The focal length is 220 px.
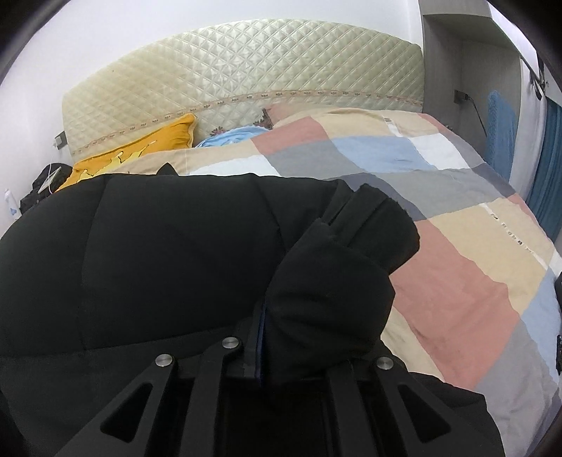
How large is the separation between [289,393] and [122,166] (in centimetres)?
63.2

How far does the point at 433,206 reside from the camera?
31.4 centimetres

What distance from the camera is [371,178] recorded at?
38.1cm

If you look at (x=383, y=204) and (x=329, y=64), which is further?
(x=329, y=64)

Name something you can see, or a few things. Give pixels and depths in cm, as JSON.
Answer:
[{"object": "quilted headboard", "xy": [246, 88], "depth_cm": 64.7}]

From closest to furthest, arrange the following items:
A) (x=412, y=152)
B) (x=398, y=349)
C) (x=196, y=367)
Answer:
(x=196, y=367) < (x=398, y=349) < (x=412, y=152)

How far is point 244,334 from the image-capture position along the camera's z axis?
8.1 cm

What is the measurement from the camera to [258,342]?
0.07 metres

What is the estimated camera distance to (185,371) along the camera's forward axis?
64mm

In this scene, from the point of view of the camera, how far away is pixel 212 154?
52.1 centimetres

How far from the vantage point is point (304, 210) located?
109mm

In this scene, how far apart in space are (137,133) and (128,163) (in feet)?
1.14

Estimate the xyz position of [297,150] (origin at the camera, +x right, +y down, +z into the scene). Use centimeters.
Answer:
(4.8, -22.0, 47.1)

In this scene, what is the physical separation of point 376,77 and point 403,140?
0.43 metres

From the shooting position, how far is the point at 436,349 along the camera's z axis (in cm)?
14.2

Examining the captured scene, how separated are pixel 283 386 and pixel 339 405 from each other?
26 millimetres

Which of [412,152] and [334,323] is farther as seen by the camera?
[412,152]

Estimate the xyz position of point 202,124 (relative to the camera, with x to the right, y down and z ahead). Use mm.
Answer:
(-287, -462, 705)
